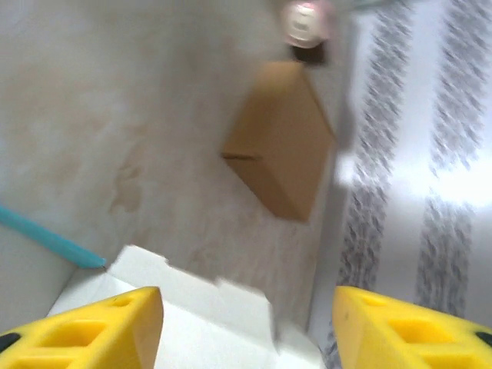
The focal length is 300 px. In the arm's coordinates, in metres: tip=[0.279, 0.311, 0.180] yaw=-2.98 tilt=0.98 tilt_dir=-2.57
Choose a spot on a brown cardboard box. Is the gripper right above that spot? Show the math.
Brown cardboard box: at (280, 138)
Going straight down, the gripper lands at: (29, 222)
Offset right in the picture ≈ 0.237 m
Offset up in the picture ≈ 0.062 m
Picture right, in the arm's axes = (cos(yaw), sin(yaw)) = (cos(-2.98), sin(-2.98)) = (-0.987, -0.161)
Picture up, in the arm's axes = (-sin(yaw), cos(yaw)) = (0.161, -0.987)
Move = offset right * picture right + offset up * picture up = 0.237 * (-0.987, -0.161) + 0.062 * (0.161, -0.987) = (-0.224, -0.099) m
Goal = tip + move = (0.279, 0.311) + (-0.224, -0.099) = (0.055, 0.212) m
Length of the move = sqrt((-0.224)^2 + (-0.099)^2) = 0.245 m
Lined up (within 0.02 m)? 0.245 >= 0.02, so no
